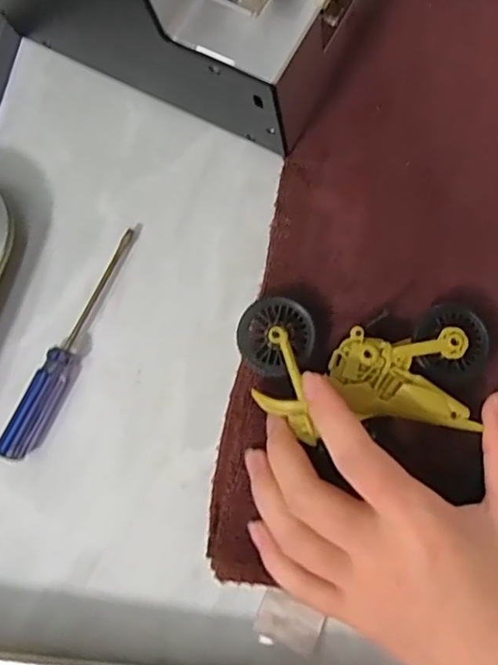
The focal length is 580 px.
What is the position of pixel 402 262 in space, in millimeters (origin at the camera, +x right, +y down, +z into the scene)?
(80, -38, 290)

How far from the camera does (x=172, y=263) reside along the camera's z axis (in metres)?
0.321

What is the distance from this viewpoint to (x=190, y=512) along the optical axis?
0.301 metres

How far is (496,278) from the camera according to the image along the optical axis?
28.1 centimetres

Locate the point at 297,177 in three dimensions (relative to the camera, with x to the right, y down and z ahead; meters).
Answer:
(0.027, -0.086, 0.302)

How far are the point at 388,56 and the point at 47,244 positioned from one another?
0.218 m

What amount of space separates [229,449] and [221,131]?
16.9 centimetres

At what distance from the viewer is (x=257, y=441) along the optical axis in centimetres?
28.9

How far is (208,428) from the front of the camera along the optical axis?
1.002 ft

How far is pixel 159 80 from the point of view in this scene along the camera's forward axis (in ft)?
1.045

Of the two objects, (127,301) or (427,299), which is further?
(127,301)

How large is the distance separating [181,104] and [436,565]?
26.0 cm

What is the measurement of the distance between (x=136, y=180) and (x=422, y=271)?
0.545 ft

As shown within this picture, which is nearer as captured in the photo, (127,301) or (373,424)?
(373,424)

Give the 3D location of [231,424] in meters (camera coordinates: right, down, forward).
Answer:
(-0.005, 0.039, 0.295)

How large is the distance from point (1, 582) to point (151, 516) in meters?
0.064

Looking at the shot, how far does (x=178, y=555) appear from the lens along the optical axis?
0.298 metres

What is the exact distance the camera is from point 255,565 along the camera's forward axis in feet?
0.922

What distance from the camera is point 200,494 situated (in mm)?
301

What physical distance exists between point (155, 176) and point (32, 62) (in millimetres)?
105

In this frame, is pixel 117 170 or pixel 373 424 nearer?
pixel 373 424
